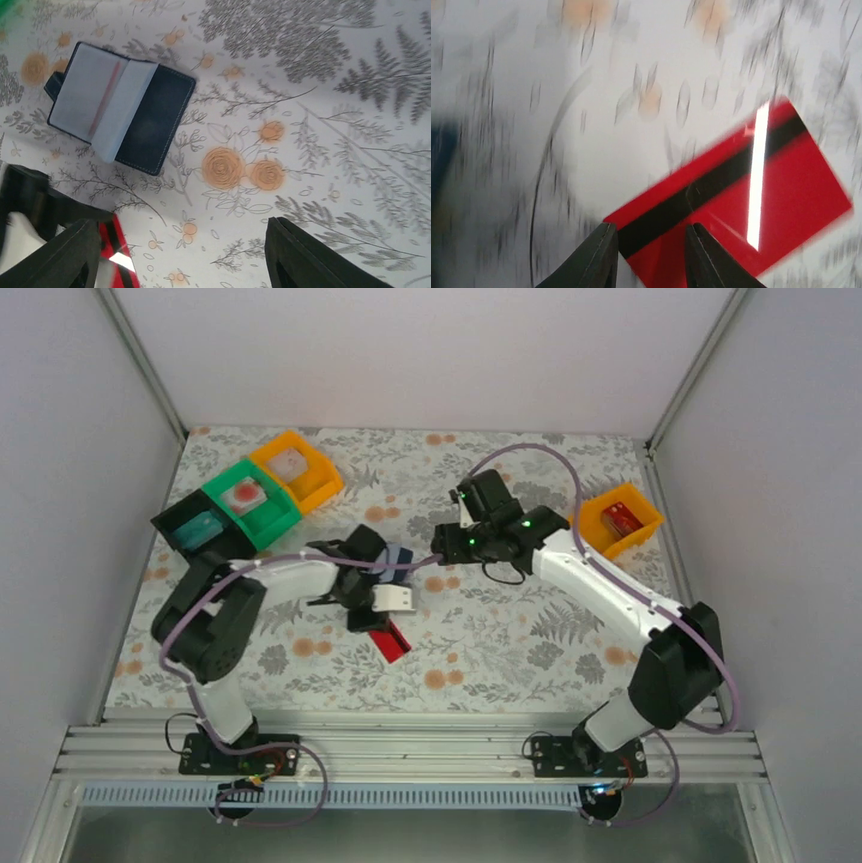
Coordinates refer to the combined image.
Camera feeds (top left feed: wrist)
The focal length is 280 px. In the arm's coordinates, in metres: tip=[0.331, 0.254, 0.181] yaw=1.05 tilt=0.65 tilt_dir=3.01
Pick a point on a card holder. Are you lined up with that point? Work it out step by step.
Card holder: at (163, 119)
Spot straight below the gripper: (239, 197)
Gap right in the image ≈ -0.072 m
Gap up in the image ≈ 0.077 m
Image right, in the arm's axes = (cos(yaw), sin(yaw)) = (cos(1.05), sin(1.05)) = (0.498, 0.867)
Image up, in the arm's axes = (-sin(yaw), cos(yaw)) = (-0.867, 0.498)
Move = gap right × image right + gap up × image up = -0.072 × (0.498, 0.867) + 0.077 × (-0.867, 0.498) = (-0.103, -0.024) m
Goal = tip + move = (0.331, 0.254) + (-0.103, -0.024) = (0.228, 0.230) m
Length of the move = √((-0.103)² + (-0.024)²) = 0.106 m
Lined up (within 0.02 m)? 0.106 ≥ 0.02, so no
